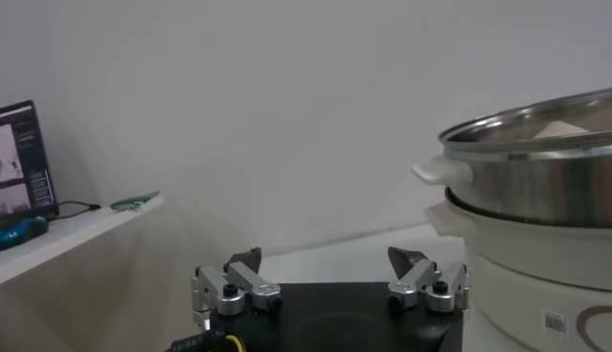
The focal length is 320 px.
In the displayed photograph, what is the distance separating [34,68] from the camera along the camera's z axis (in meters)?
0.725

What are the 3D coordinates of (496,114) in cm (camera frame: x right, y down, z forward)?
(27.5, -8.8, 45.1)

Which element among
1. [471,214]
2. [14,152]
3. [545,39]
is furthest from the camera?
[14,152]

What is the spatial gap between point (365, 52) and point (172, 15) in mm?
414

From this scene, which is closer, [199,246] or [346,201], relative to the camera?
[346,201]

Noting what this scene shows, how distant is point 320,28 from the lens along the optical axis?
0.642 meters

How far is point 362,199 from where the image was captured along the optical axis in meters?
0.698

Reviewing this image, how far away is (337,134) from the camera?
677 millimetres

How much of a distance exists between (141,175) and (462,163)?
0.689 meters

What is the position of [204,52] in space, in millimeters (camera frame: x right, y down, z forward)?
(-217, -264, 677)

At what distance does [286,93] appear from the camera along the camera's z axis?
673 millimetres

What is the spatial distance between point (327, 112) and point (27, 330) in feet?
3.265

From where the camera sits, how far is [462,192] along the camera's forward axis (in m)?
0.335

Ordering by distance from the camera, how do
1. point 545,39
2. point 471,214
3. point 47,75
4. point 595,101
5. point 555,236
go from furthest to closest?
point 47,75, point 545,39, point 595,101, point 471,214, point 555,236

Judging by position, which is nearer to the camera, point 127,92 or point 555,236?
point 555,236

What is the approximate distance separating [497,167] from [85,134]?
833mm

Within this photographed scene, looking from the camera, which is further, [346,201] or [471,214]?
[346,201]

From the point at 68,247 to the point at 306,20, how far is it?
564mm

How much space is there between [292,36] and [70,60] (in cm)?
50.6

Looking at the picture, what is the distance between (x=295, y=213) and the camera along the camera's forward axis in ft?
2.359

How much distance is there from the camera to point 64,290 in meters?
0.823

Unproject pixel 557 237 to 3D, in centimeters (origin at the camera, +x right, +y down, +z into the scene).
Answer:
(20.5, 5.0, 25.2)

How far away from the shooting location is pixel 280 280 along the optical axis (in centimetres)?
59.5
